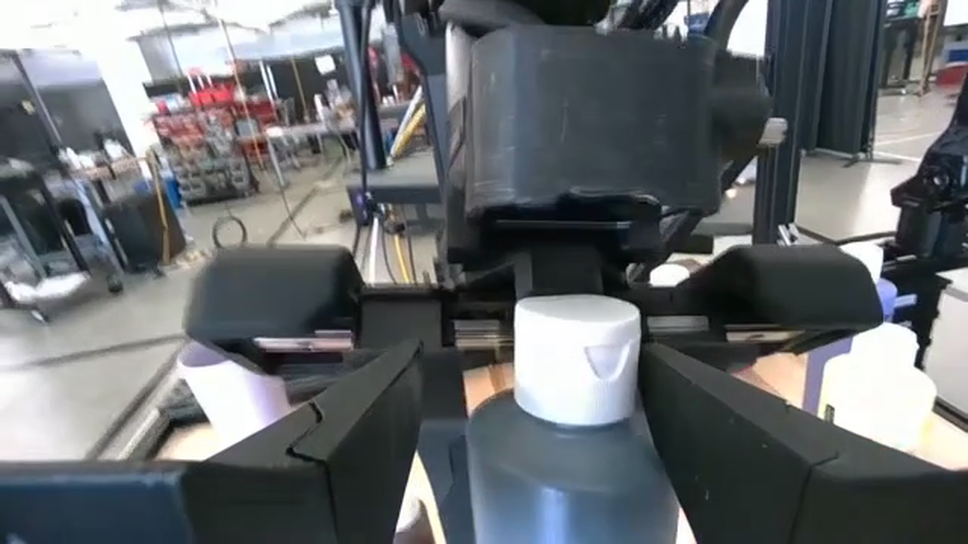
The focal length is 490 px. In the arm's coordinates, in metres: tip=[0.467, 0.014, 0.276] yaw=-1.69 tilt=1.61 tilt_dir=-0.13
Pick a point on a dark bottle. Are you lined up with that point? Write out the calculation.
Dark bottle: pixel (567, 469)
Where the gripper would land, going straight down: (533, 361)
Error right in the image ~ 0.003 m
Error up in the image ~ -0.020 m
Image right, in the arm's axes = (cos(yaw), sin(yaw)) = (cos(-1.69), sin(-1.69)) = (-0.119, -0.993)
Image up, in the arm's axes = (-sin(yaw), cos(yaw)) = (0.993, -0.119)
Move = error right * image right + error up * image up = 0.003 * (-0.119, -0.993) + (-0.020) * (0.993, -0.119) = (-0.020, -0.001) m
New position = tip + move = (0.467, 0.014) + (-0.020, -0.001) = (0.447, 0.013) m
Length of the move = sqrt((-0.020)**2 + (-0.001)**2) = 0.02002 m
Lined up (within 0.02 m)? 0.02002 >= 0.02, so no
